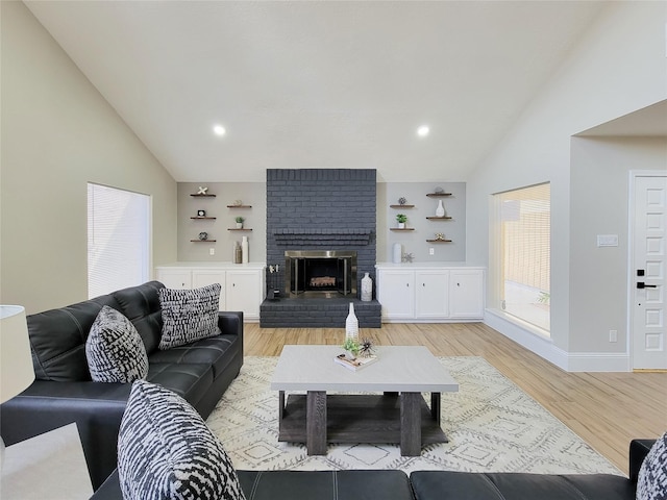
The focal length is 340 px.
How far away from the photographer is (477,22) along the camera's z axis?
125 inches

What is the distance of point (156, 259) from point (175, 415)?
192 inches

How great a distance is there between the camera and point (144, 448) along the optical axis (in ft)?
2.76

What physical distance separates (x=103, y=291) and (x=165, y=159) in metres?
2.14

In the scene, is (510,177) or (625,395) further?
(510,177)

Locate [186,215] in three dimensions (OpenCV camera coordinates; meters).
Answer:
(-2.53, -0.60, 5.92)

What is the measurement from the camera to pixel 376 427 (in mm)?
2213

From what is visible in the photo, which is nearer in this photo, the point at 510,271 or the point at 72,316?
the point at 72,316

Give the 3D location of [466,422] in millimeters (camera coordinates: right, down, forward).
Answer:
(958, 1243, 2484)

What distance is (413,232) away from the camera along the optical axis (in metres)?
5.93

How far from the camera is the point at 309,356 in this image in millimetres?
2533

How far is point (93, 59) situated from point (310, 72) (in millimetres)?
2209

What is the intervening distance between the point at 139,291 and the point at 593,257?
429 centimetres

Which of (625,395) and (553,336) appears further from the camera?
(553,336)

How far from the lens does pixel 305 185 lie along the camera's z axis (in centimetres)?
548

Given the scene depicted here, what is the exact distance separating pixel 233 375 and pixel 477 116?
409cm

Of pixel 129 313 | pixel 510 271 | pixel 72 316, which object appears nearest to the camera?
pixel 72 316

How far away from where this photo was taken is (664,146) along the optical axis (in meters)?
3.46

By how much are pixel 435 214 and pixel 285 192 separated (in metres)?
2.57

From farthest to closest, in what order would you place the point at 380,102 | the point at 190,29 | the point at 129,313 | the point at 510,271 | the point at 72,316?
1. the point at 510,271
2. the point at 380,102
3. the point at 190,29
4. the point at 129,313
5. the point at 72,316

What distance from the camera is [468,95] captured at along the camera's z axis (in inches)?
158

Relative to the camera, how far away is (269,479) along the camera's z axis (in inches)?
52.6

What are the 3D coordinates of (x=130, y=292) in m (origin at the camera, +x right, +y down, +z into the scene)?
(-1.62, 0.34, 2.75)
